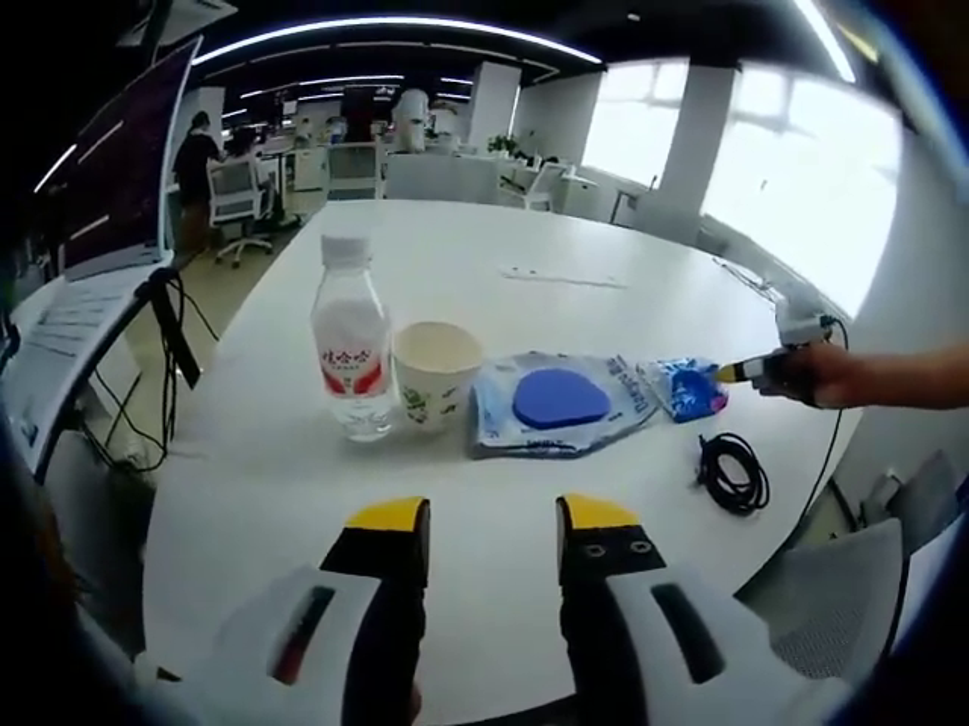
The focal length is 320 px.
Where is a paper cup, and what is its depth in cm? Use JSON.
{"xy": [436, 372], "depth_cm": 22.6}
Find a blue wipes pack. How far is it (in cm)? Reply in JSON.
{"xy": [688, 387], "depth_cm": 37.4}
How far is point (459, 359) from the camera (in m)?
0.26
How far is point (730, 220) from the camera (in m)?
2.00
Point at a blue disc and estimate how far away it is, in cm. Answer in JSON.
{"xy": [557, 404], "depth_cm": 31.9}
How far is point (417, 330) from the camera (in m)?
0.26
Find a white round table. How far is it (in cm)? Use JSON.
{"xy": [500, 484], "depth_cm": 25.1}
